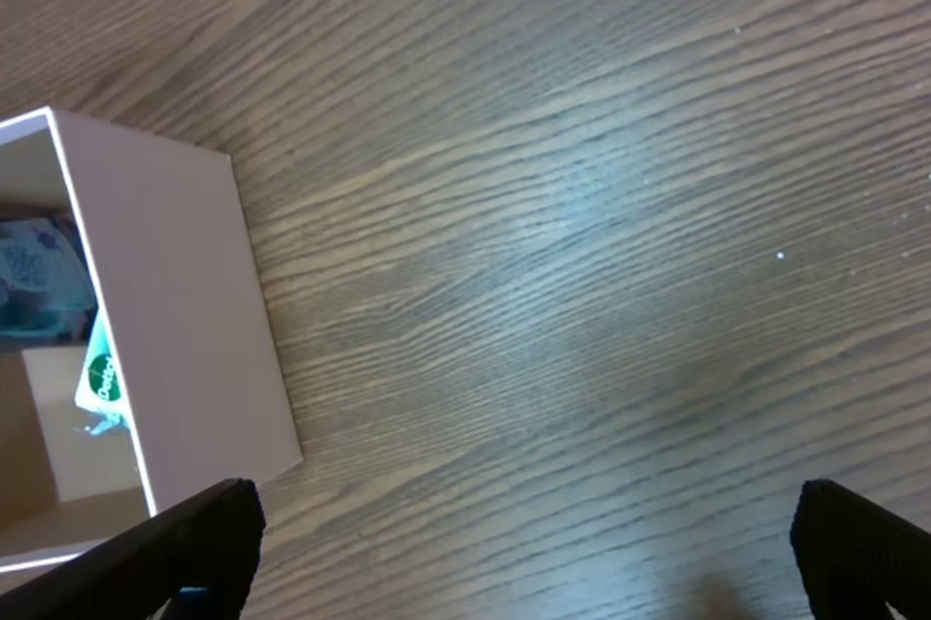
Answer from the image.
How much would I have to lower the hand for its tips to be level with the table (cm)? 20
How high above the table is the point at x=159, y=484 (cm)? 10
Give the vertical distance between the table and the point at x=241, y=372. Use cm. 4
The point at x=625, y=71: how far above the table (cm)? 0
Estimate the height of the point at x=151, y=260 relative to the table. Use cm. 8
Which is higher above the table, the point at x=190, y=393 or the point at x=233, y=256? point at x=190, y=393
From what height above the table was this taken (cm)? 29
